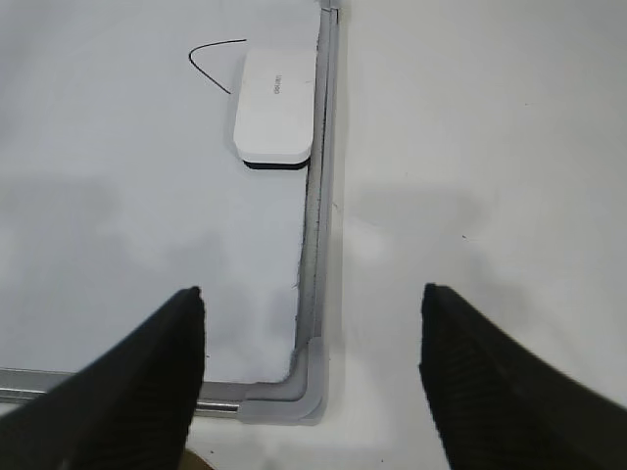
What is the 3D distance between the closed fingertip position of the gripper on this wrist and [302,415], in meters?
0.173

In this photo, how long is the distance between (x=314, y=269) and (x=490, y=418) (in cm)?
25.3

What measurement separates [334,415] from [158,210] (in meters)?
0.193

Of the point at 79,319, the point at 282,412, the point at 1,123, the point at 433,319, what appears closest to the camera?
the point at 433,319

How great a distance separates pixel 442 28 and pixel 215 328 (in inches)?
15.36

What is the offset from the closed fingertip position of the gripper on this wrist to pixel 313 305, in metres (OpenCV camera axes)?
(-0.001, 0.033, 0.194)

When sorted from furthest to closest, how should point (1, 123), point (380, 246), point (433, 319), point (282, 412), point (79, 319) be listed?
point (1, 123)
point (380, 246)
point (79, 319)
point (282, 412)
point (433, 319)

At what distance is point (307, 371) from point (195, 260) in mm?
111

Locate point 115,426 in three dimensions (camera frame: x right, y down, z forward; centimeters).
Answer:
(-2.8, 2.9, 6.8)

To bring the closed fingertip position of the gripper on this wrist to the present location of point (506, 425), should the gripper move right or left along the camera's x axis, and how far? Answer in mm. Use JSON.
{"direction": "right", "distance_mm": 31}

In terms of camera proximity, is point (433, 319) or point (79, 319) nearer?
point (433, 319)

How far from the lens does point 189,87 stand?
0.439 metres

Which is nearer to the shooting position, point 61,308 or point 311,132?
point 61,308

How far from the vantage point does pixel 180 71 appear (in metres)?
0.451

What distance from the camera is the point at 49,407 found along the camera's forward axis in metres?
0.070

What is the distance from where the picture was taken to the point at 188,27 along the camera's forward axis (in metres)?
0.490

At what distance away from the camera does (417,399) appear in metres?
0.296

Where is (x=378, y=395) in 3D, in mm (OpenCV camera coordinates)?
(39, 110, 297)

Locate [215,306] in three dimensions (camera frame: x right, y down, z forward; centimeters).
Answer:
(-6.6, 5.9, 31.5)

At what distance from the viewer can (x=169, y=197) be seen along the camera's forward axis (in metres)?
0.367

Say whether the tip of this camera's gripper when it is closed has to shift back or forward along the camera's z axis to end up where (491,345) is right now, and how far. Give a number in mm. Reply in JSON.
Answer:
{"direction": "back", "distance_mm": 32}

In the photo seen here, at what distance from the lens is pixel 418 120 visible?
0.431m

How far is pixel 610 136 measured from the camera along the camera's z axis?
422 millimetres

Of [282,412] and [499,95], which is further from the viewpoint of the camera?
[499,95]

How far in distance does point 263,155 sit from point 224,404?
17.8 centimetres

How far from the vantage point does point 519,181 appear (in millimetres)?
392

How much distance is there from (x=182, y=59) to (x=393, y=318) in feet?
1.034
